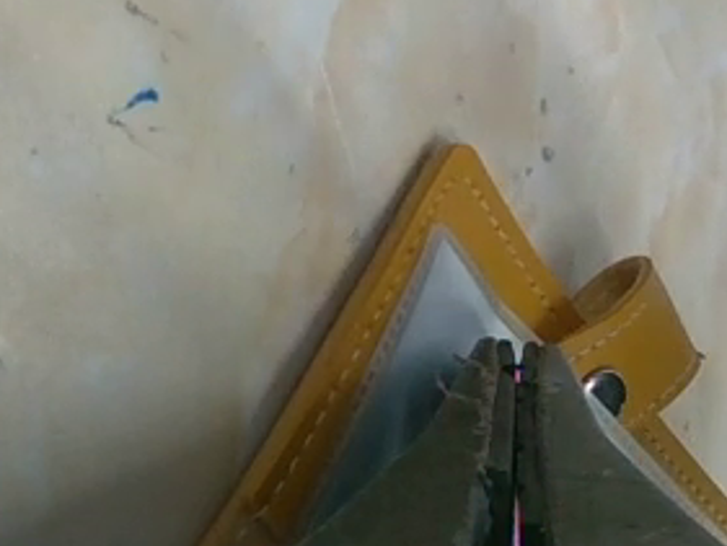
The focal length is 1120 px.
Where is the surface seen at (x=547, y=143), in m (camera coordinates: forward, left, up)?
(0.174, -0.029, 0.021)

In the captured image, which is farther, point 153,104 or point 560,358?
point 560,358

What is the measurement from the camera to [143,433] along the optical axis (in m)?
0.118

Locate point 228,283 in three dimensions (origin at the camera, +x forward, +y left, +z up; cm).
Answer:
(12.6, 1.4, -0.1)

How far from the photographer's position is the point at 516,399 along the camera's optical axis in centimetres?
12.3

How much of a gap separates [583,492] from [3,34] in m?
0.065

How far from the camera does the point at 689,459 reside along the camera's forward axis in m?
0.209

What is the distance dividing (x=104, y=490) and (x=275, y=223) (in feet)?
0.113

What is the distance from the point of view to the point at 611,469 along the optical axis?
0.098 m

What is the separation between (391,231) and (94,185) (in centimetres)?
4.4

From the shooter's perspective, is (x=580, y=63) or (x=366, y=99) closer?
(x=366, y=99)

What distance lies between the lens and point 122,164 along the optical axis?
0.375 feet

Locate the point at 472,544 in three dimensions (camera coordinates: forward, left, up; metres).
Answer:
(0.083, -0.008, -0.020)

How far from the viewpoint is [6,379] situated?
0.106 m

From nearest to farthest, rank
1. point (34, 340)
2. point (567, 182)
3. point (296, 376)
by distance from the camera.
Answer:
point (34, 340), point (296, 376), point (567, 182)

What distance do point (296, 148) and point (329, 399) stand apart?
0.098ft

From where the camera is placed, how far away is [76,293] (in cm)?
11.1

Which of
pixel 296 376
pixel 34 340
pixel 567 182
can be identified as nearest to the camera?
pixel 34 340

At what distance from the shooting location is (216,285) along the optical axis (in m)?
0.125

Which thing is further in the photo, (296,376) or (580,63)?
(580,63)

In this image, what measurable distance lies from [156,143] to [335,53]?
2.9 centimetres

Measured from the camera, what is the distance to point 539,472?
3.88 inches
